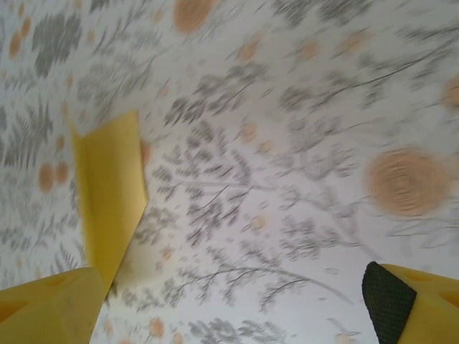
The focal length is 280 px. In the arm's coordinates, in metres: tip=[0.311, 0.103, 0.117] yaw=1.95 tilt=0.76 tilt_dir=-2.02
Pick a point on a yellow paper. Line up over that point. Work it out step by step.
Yellow paper: pixel (110, 186)
Where the gripper would land: (320, 238)
Error right in the image ≈ -0.216 m
Error up in the image ≈ 0.041 m
Image right, in the arm's axes = (cos(yaw), sin(yaw)) = (cos(1.95), sin(1.95)) = (-0.370, 0.929)
Image up, in the arm's axes = (-sin(yaw), cos(yaw)) = (-0.929, -0.370)
Move = error right × image right + error up × image up = -0.216 × (-0.370, 0.929) + 0.041 × (-0.929, -0.370) = (0.042, -0.216) m
New position = tip + move = (0.311, 0.103) + (0.042, -0.216) = (0.353, -0.113) m
Length of the move = √(0.042² + (-0.216)²) = 0.220 m
Lined up to begin with (within 0.02 m)? 0.220 ≥ 0.02, so no
